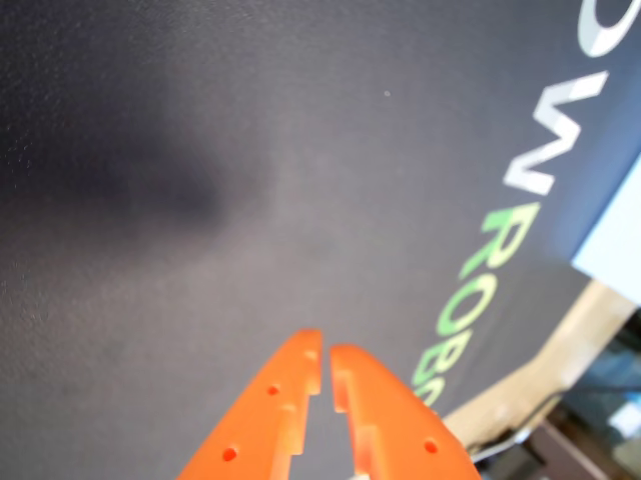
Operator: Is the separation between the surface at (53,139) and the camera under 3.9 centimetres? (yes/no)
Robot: No
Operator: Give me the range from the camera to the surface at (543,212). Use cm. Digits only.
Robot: 27.3
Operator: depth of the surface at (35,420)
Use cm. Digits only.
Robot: 13.0
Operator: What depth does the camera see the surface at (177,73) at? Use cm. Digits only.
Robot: 9.6
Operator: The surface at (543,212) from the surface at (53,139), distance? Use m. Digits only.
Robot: 0.397
